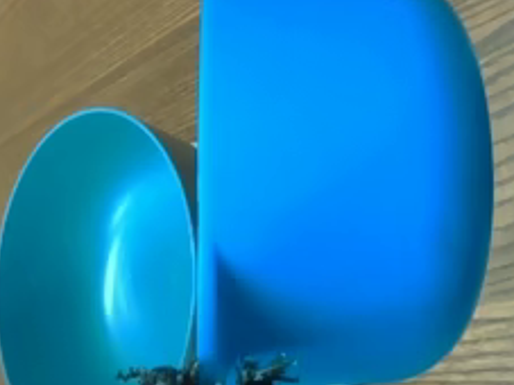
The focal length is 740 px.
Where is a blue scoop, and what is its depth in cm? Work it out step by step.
Location: (343, 166)
Edge pixels: (198, 168), (492, 168)
Apparent span = 492 - 198 = 294 px
Physical span ≈ 4.2 cm
Distance from the camera = focal length × physical span / apparent span = 740 × 4.2 / 294 = 10.6 cm
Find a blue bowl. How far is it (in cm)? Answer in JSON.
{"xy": [96, 236], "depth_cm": 43.0}
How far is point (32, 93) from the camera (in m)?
0.609
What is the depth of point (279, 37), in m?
0.104
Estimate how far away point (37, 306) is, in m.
0.412
